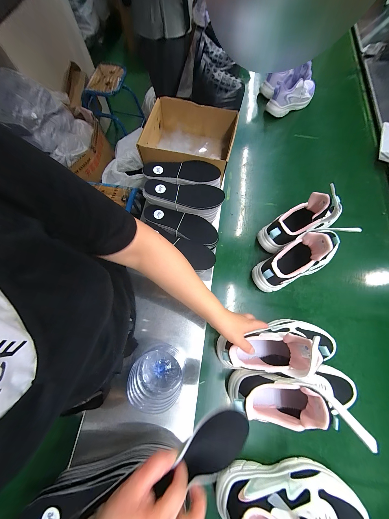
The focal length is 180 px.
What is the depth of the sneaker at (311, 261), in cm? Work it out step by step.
Edge pixels: (262, 291), (357, 227)
Physical size across the line of sight ≈ 29.3 cm
Size in pixels = √((357 - 262)² + (291 - 227)²) = 115 px
Distance from the camera = focal length × physical size / size in pixels = 180 × 29.3 / 115 = 45.9 cm
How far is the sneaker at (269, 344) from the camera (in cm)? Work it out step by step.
Edge pixels: (218, 337), (334, 354)
Physical size across the line of sight ≈ 25.5 cm
Size in pixels = √((334 - 218)² + (354 - 337)²) = 117 px
Distance from the camera = focal length × physical size / size in pixels = 180 × 25.5 / 117 = 39.2 cm
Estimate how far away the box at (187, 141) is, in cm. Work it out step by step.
Edge pixels: (144, 126), (232, 148)
Physical size across the line of sight ≈ 29.7 cm
Size in pixels = √((232 - 144)² + (148 - 126)²) = 91 px
Distance from the camera = focal length × physical size / size in pixels = 180 × 29.7 / 91 = 58.7 cm
